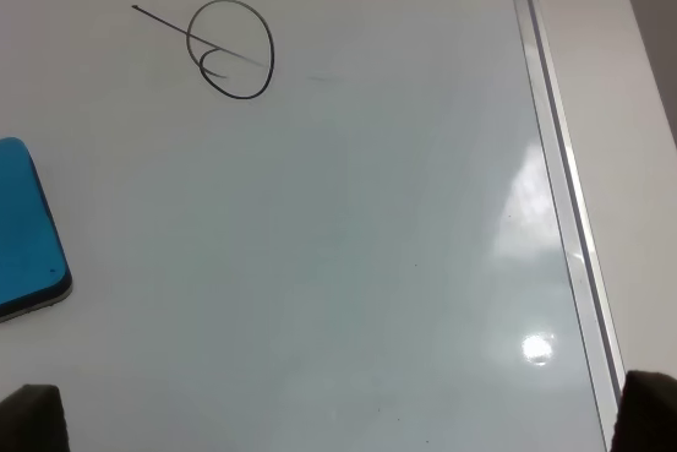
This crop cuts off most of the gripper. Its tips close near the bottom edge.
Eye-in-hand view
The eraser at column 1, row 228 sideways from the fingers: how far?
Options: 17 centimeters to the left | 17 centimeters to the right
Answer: 17 centimeters to the left
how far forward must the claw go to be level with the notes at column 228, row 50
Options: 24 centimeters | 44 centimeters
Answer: 44 centimeters
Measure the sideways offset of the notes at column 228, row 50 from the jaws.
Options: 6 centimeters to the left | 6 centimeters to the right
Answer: 6 centimeters to the left
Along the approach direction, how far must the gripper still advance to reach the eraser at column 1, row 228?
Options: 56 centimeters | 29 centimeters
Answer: 29 centimeters
